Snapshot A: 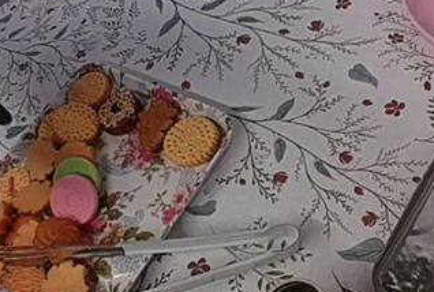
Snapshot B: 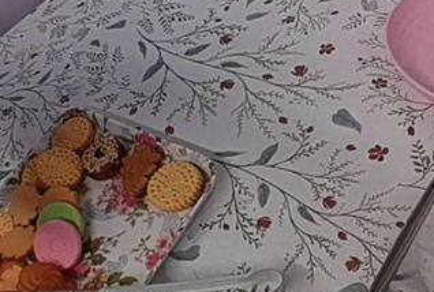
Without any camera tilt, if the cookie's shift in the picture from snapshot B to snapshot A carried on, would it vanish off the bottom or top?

top

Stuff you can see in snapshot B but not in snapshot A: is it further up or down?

up

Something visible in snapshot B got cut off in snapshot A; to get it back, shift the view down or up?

up

